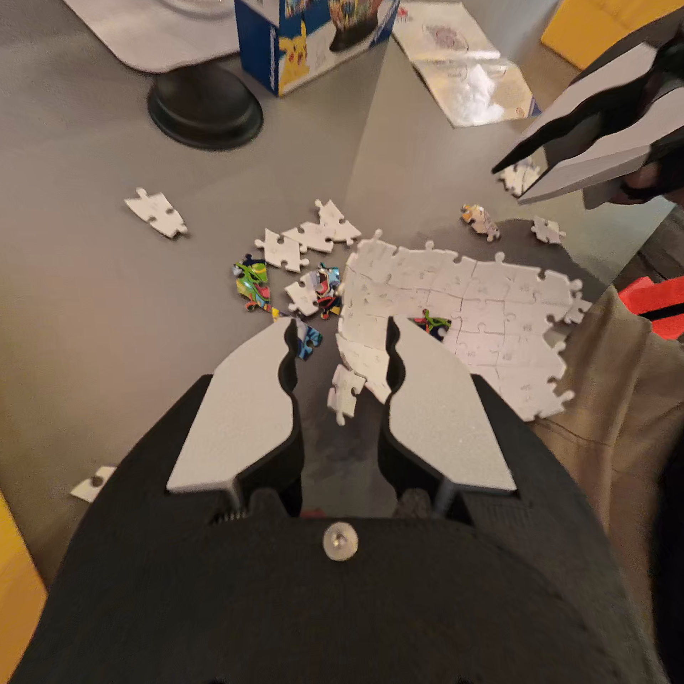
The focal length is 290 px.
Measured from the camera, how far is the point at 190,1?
271 mm

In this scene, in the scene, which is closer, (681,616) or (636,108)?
(681,616)

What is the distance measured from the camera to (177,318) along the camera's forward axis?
190mm

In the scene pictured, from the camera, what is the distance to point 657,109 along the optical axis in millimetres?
168

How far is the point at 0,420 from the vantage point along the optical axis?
0.153 m

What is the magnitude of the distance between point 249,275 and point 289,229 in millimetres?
55

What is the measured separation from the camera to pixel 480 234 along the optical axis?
0.896 feet

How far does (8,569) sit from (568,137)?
0.411 meters

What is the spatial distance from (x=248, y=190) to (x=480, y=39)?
0.412 meters

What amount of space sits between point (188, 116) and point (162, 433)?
264 millimetres

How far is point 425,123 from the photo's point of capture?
30.7 cm

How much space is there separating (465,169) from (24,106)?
37.4cm

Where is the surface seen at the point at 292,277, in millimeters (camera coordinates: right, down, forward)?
(-37, -49, 218)

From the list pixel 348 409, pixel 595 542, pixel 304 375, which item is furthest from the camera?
pixel 304 375

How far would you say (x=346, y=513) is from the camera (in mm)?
175

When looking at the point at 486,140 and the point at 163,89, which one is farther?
the point at 486,140

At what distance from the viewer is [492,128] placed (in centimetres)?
33.0

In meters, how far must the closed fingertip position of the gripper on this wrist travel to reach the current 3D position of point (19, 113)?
0.291

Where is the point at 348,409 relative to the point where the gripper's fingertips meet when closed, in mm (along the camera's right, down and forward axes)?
(3, 46, 10)

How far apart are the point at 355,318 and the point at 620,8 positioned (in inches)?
21.73

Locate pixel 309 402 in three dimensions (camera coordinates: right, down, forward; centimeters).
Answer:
(-2.1, 4.0, 19.1)

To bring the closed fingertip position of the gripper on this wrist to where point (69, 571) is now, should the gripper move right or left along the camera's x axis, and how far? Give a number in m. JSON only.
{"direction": "left", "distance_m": 0.047}

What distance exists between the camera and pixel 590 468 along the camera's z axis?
0.221 meters

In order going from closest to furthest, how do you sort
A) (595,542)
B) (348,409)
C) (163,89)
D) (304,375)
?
(595,542)
(348,409)
(304,375)
(163,89)

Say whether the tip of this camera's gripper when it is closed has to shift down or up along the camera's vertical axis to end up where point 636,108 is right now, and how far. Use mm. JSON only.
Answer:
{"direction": "up", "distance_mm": 155}

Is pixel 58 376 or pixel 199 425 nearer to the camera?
pixel 199 425

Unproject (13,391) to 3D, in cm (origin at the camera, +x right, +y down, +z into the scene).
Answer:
(-18.1, 2.7, 15.8)
